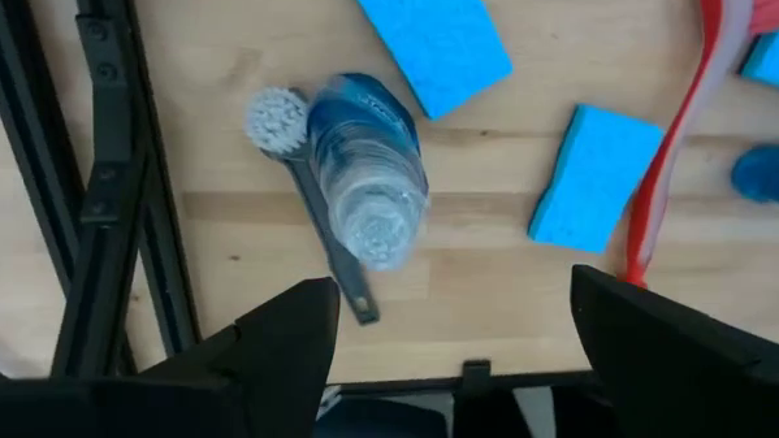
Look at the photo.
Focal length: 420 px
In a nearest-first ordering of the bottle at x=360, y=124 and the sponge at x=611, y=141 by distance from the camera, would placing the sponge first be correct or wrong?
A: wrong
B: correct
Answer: A
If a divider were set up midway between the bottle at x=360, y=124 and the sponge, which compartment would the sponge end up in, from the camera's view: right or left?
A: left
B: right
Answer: B
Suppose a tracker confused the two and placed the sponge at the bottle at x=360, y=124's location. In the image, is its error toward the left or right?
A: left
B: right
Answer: A
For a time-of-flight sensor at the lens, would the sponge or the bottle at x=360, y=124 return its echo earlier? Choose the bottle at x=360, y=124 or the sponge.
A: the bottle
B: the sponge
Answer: A
